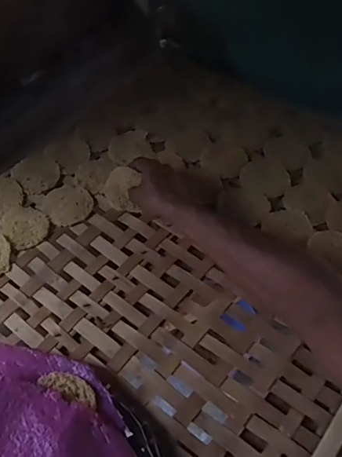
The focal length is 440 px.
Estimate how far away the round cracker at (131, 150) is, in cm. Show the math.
Opposite edges: (108, 153), (149, 142)
Actual size ≈ 7.5 cm
Size in pixels = √((149 - 108)² + (153 - 142)²) = 42 px
Depth = focal length · actual size / size in pixels = 440 · 7.5 / 42 = 78.6 cm
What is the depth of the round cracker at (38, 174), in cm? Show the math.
Opposite edges: (24, 191), (57, 163)
Actual size ≈ 7.3 cm
Size in pixels = √((57 - 24)² + (191 - 163)²) = 43 px
Depth = focal length · actual size / size in pixels = 440 · 7.3 / 43 = 74.7 cm
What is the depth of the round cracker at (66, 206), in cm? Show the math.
Opposite edges: (40, 206), (93, 206)
Actual size ≈ 8.6 cm
Size in pixels = 93 - 40 = 53 px
Depth = focal length · actual size / size in pixels = 440 · 8.6 / 53 = 71.4 cm
